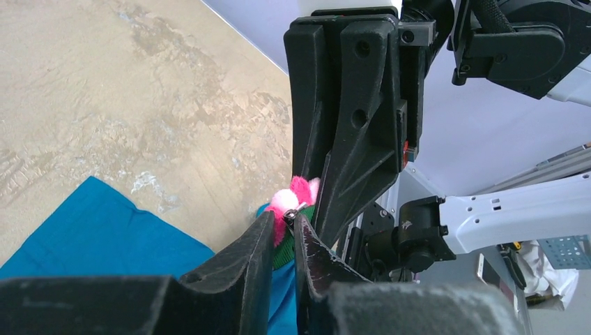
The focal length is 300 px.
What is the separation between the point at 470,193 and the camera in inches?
29.29

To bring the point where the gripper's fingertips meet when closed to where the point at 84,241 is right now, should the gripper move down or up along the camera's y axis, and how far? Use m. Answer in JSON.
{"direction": "down", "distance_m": 0.045}

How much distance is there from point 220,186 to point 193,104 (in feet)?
0.42

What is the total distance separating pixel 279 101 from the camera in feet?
1.80

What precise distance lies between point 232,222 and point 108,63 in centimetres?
25.8

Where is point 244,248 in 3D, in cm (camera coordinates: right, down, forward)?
(-1.7, 2.5, 9.5)

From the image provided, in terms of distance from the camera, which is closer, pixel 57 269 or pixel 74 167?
pixel 57 269

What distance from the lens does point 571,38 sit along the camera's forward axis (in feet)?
0.58

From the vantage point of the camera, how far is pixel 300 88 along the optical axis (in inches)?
6.61

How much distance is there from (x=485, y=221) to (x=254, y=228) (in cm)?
36.3

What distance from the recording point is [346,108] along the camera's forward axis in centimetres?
15.7

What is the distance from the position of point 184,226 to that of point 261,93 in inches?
10.90

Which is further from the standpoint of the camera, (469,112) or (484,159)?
(484,159)

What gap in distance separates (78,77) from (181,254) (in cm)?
24.1

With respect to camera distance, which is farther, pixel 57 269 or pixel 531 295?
pixel 531 295

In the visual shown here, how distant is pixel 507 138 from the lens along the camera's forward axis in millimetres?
612

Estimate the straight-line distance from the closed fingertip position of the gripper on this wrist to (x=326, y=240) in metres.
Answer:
0.04

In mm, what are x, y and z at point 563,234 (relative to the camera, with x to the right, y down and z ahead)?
(307, 76, 346)

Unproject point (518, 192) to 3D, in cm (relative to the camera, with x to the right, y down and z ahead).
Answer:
(26.4, 2.9, 35.9)

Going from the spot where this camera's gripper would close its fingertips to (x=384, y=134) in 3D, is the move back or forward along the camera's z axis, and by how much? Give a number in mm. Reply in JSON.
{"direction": "forward", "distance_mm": 23}

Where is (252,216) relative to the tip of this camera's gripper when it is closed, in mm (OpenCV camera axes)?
(-56, 41, 263)

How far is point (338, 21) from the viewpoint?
0.495 feet

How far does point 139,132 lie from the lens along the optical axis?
36.7 centimetres

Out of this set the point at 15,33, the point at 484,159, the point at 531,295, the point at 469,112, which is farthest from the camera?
the point at 531,295

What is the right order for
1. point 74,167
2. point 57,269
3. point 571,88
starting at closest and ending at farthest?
point 571,88
point 57,269
point 74,167

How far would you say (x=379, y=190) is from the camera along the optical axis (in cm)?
19.0

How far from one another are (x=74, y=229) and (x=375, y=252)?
15.40 inches
